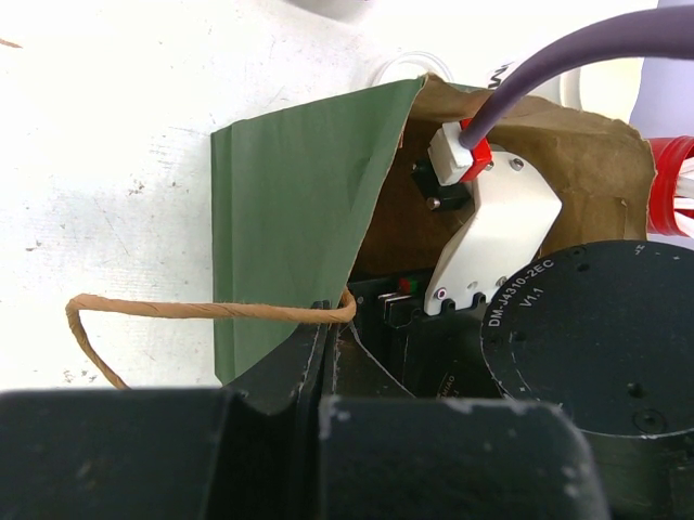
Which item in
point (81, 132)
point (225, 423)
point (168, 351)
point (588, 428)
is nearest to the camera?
point (225, 423)

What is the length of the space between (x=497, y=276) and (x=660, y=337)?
8.3cm

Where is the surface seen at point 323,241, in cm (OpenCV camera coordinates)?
(-0.9, -1.0, 17.5)

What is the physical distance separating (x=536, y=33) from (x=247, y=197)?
424 mm

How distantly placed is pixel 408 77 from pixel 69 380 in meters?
0.389

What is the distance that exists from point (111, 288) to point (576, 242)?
0.316 meters

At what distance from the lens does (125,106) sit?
0.304m

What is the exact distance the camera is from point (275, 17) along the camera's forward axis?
34.2cm

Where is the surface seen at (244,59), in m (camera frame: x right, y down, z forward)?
(-0.080, -0.164, 0.337)

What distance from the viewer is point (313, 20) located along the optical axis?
0.357 meters

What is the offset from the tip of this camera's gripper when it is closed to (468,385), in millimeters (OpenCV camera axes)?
(56, 32, 24)

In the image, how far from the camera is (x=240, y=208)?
0.265 m

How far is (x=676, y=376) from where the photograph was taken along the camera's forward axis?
9.7 cm

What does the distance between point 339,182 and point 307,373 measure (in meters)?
0.097

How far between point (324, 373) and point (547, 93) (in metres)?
0.388

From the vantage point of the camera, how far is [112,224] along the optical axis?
0.316 metres

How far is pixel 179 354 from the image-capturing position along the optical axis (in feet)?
1.181

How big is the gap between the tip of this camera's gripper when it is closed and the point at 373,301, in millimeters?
44

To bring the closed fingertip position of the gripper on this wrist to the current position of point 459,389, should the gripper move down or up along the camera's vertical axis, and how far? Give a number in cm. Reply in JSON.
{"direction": "down", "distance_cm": 3.4}

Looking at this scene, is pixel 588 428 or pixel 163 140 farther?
pixel 163 140

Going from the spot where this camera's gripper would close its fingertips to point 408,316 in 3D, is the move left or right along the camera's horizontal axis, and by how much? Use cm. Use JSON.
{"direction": "right", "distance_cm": 3.2}

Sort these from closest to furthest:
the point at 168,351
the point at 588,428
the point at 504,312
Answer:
1. the point at 588,428
2. the point at 504,312
3. the point at 168,351

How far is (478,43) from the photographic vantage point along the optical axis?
0.445 meters

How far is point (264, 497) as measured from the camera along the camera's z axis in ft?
0.172

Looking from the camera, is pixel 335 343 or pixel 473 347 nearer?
pixel 335 343

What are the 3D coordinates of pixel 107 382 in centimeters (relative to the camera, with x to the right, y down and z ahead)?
(-18.8, 9.4, 33.6)
